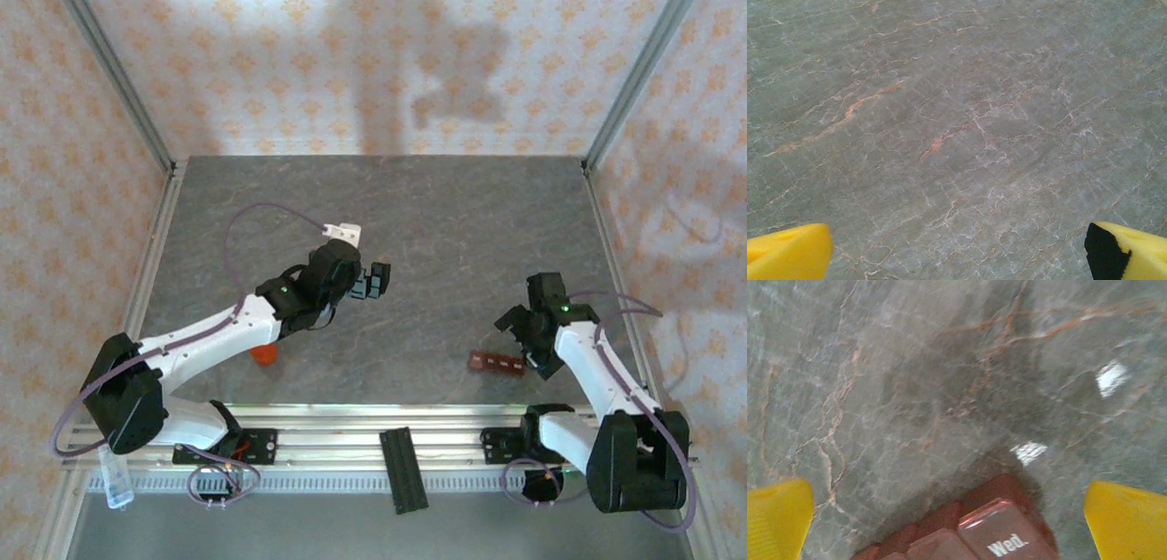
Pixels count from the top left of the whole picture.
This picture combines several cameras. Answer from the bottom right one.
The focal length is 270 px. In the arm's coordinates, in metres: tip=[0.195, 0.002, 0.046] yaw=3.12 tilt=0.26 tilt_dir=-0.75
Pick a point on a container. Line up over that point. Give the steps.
Container: at (981, 532)
Where the gripper would land: (963, 447)
Error right in the image ~ 0.011 m
Error up in the image ~ -0.030 m
Image right, in the arm's axes = (cos(yaw), sin(yaw)) = (cos(3.12), sin(3.12)) = (-1.000, 0.022)
Image up, in the arm's axes = (-sin(yaw), cos(yaw)) = (-0.022, -1.000)
Move = error right * image right + error up * image up = 0.011 * (-1.000, 0.022) + (-0.030) * (-0.022, -1.000) = (-0.010, 0.030) m
Target = tip + move = (0.195, 0.002) + (-0.010, 0.030) = (0.185, 0.032) m
Length of the move = sqrt((-0.010)**2 + 0.030**2) = 0.032 m
Already lined up (within 0.02 m)? 0.032 >= 0.02, so no
